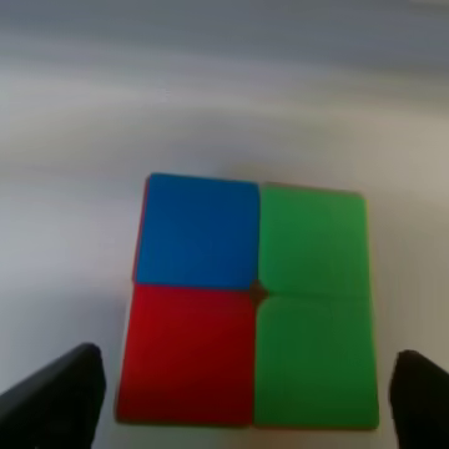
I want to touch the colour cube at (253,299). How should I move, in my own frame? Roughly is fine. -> 1 mm right, 19 mm up and 3 mm back.
